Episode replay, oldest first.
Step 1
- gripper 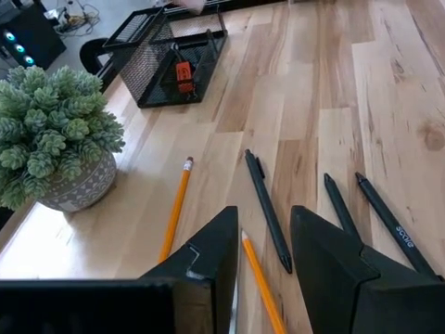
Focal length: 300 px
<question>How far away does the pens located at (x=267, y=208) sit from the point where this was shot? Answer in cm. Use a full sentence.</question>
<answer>The pens located at (x=267, y=208) appear at a camera distance of 27.4 centimeters.</answer>
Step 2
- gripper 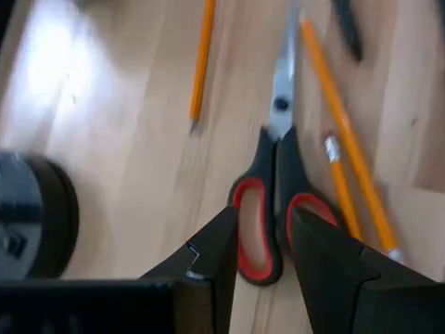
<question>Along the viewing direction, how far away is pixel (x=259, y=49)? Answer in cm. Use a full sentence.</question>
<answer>Relative to the camera, pixel (x=259, y=49) sits at a depth of 22.4 centimeters.</answer>
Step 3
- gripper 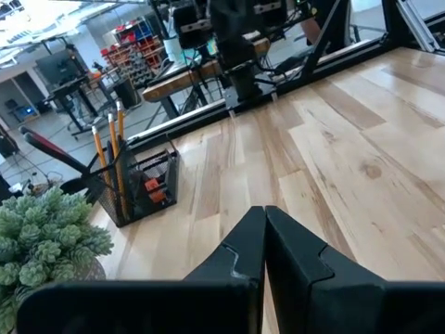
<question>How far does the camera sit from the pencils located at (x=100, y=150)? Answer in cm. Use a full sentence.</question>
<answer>Looking through the camera, the pencils located at (x=100, y=150) are about 51.4 centimeters away.</answer>
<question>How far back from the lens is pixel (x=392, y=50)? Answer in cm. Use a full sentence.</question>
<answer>The distance from the camera to pixel (x=392, y=50) is 65.2 centimeters.</answer>
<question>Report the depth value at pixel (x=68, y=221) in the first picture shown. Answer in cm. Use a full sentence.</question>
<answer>The distance between the camera and pixel (x=68, y=221) in the first picture shown comes out to 35.0 centimeters.</answer>
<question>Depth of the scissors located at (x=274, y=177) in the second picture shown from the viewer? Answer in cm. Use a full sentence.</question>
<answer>The estimated depth of the scissors located at (x=274, y=177) in the second picture shown from the camera is 19.9 centimeters.</answer>
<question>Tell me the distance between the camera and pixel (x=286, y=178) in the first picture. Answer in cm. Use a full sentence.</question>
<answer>The range from the camera to pixel (x=286, y=178) in the first picture is 29.9 centimeters.</answer>
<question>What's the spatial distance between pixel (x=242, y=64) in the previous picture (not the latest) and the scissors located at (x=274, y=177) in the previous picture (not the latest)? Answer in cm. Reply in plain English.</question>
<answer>Straight-line distance, pixel (x=242, y=64) in the previous picture (not the latest) to the scissors located at (x=274, y=177) in the previous picture (not the latest): 9.0 centimeters.</answer>
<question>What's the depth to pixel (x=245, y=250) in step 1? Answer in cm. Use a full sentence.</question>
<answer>The z-distance from the camera to pixel (x=245, y=250) in step 1 is 25.8 centimeters.</answer>
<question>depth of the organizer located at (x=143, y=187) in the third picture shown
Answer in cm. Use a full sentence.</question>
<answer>The distance between the camera and the organizer located at (x=143, y=187) in the third picture shown comes out to 50.2 centimeters.</answer>
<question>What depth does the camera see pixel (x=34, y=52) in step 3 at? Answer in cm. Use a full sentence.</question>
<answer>Judging by eye, pixel (x=34, y=52) in step 3 is 428.5 centimeters from the camera.</answer>
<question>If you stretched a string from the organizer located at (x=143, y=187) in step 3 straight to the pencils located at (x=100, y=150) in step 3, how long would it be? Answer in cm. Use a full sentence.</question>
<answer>The 3D distance between the organizer located at (x=143, y=187) in step 3 and the pencils located at (x=100, y=150) in step 3 comes to 9.7 centimeters.</answer>
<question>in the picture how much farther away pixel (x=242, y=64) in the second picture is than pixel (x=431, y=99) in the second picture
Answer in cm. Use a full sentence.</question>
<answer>The distance from the camera to pixel (x=242, y=64) in the second picture exceeds that to pixel (x=431, y=99) in the second picture by 4.9 centimeters.</answer>
